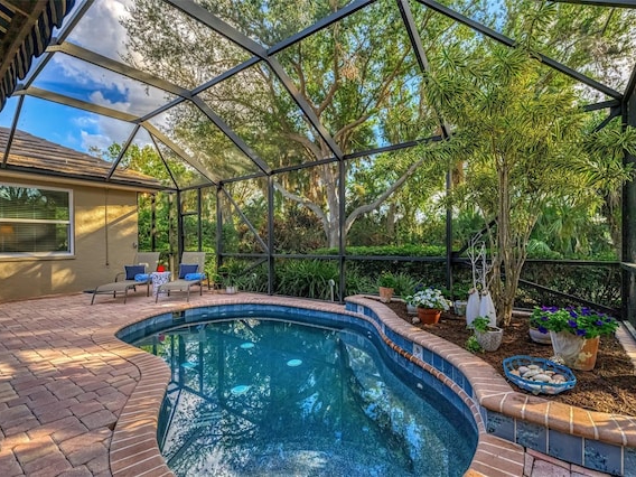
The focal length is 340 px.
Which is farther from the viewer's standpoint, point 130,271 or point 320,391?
point 130,271

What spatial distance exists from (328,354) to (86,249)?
827 cm

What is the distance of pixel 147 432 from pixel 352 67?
754 cm

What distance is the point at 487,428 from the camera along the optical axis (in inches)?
103

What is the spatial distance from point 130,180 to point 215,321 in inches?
223

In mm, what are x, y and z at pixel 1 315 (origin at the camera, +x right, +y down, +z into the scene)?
(-6152, 1495, 6932)

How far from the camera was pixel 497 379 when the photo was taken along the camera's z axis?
9.68 feet

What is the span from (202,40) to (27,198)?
6.71 m

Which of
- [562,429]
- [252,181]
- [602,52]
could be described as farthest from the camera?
[252,181]

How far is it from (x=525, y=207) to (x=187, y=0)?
523 cm

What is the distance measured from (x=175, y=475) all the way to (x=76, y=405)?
1.47 meters

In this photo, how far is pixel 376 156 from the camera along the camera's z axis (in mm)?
10281

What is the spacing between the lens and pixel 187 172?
10.6m

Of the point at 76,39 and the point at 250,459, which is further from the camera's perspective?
the point at 76,39

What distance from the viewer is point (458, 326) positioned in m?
4.74

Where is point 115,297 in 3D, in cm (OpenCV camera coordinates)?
(-510, 149, 887)

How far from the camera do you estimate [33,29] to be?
6.71ft

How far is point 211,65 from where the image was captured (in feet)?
20.2

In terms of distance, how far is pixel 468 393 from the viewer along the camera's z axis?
319 centimetres

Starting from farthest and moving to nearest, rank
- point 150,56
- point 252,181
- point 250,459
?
1. point 252,181
2. point 150,56
3. point 250,459

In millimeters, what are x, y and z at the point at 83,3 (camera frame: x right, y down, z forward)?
(-2921, -2932, 4395)

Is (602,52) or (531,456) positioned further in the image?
(602,52)

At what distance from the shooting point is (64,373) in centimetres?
392
